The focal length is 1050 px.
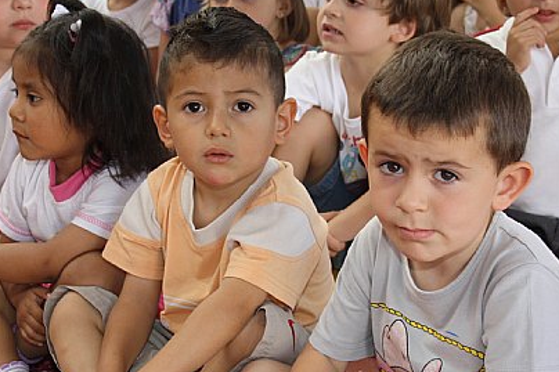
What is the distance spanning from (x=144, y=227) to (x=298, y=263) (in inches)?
11.2

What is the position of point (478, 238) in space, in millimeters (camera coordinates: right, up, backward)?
(249, -66, -1316)

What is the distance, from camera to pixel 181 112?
5.36 ft

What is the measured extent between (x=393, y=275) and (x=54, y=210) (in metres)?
0.80

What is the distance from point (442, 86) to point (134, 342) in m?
0.70

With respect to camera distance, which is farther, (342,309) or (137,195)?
(137,195)

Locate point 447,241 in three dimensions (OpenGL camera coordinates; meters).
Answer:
(0.20, -0.07, -1.26)

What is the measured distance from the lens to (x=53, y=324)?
1740 millimetres

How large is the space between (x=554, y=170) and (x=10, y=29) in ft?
4.06

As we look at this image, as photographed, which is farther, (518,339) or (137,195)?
(137,195)

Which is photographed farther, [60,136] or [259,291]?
[60,136]

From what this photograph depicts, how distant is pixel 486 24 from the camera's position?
314cm

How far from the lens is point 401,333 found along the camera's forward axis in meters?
1.37

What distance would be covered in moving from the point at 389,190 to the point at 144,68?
2.62 feet

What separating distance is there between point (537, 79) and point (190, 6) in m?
1.36

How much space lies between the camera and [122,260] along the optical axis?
5.65ft

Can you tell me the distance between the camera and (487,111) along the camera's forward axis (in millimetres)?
1263

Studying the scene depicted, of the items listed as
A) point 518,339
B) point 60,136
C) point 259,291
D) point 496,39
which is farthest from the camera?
point 496,39

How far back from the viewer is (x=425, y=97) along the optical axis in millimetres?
1255

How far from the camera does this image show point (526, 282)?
4.09 feet

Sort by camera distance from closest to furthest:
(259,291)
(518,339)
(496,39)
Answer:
(518,339) → (259,291) → (496,39)

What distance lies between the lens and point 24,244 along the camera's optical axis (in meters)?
1.89

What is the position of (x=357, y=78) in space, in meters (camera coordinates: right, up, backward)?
(0.17, 0.24, -2.34)
